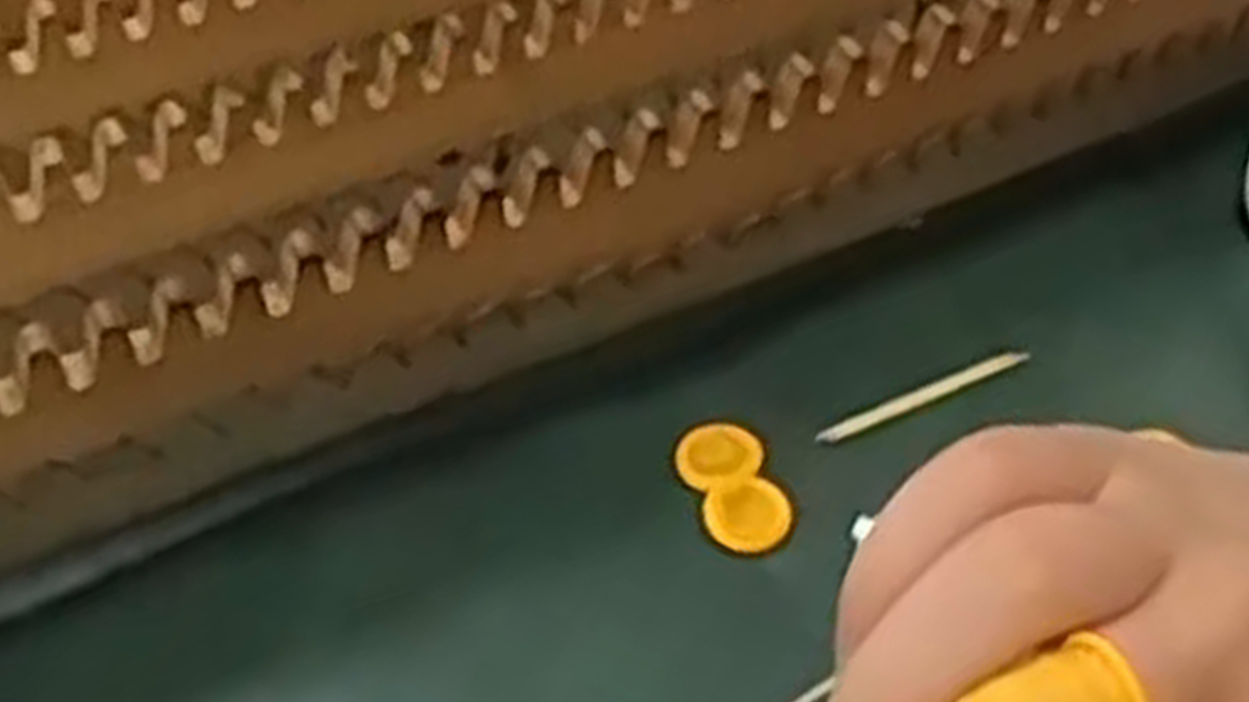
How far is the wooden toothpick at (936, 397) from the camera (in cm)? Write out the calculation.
Edge pixels: (817, 442), (1028, 352)
True span ≈ 6.0 cm
Span in the image = sqrt((1028 - 817)^2 + (442 - 352)^2) = 229 px
Focal length ≈ 1690 px
Depth = focal length * true span / span in the image = 1690 * 6.0 / 229 = 44.3 cm
